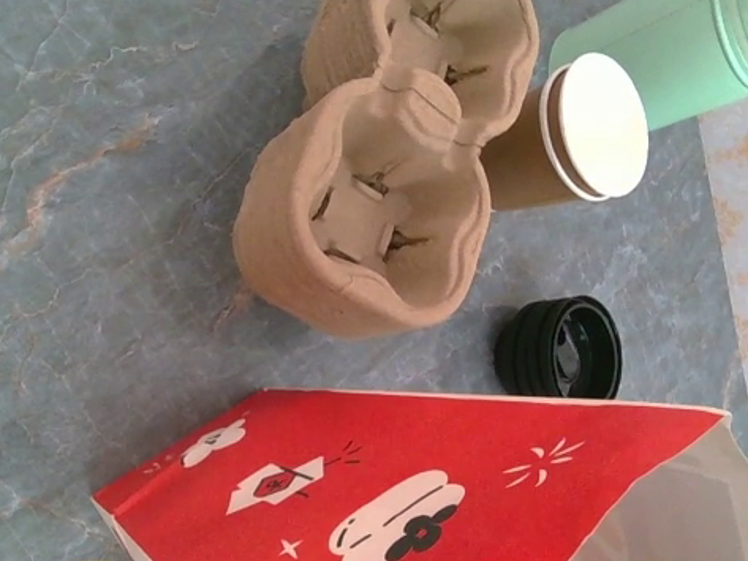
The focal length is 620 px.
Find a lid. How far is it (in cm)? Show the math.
Position in the image: (606, 133)
Edges: (593, 55), (615, 197)
Apparent size = sqrt((615 - 593)^2 + (197 - 55)^2) = 144 px
Real size ≈ 8.8 cm
Distance from the camera = focal length * real size / apparent size = 620 * 8.8 / 144 = 37.9 cm
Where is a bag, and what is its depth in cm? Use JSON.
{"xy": [362, 560], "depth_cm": 14.9}
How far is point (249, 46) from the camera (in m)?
0.366
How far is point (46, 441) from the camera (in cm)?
30.0
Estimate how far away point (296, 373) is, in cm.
37.7
